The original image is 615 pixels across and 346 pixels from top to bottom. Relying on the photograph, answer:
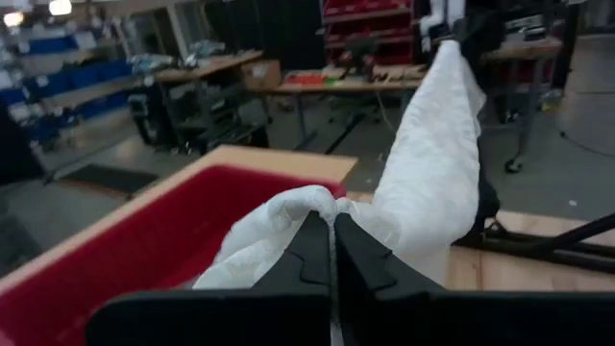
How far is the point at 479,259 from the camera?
30.40 inches

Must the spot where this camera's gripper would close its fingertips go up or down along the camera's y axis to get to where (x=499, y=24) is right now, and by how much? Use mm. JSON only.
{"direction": "up", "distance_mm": 254}

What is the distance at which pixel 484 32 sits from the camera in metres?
0.477

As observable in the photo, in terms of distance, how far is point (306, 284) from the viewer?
0.199 feet

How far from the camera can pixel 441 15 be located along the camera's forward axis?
2433 millimetres

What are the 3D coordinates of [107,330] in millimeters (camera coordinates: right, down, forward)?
(-23, 17, 35)

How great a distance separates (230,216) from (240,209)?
43mm

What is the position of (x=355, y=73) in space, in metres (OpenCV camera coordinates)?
(0.493, -1.126, 3.402)

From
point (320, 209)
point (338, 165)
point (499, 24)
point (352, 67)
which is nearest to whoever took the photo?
point (320, 209)

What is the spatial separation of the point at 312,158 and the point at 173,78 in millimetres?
2761

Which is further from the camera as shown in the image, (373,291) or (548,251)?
(548,251)

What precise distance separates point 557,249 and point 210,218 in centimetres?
86.8

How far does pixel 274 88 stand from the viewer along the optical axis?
347.5 cm

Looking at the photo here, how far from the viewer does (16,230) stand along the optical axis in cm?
208.8

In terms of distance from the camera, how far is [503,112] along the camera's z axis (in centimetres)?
316.8

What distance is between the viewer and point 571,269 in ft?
2.313

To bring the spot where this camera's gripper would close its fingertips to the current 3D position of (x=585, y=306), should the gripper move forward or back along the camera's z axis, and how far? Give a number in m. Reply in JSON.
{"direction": "back", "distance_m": 0.074}

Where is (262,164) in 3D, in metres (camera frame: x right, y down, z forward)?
(-0.209, -0.051, 1.382)

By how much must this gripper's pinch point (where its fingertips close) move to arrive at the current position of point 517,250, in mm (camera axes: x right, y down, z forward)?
(498, 162, 645)

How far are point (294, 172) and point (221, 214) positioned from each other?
18.32 inches

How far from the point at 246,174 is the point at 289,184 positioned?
0.400 ft

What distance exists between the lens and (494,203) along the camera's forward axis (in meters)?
0.722

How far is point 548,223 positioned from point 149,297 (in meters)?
1.039

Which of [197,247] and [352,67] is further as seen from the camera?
[352,67]

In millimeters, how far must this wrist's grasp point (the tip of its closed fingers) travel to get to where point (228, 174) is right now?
749

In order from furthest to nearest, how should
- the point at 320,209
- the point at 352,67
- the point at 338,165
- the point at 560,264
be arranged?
the point at 352,67 → the point at 338,165 → the point at 560,264 → the point at 320,209

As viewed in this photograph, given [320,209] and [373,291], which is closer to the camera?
[373,291]
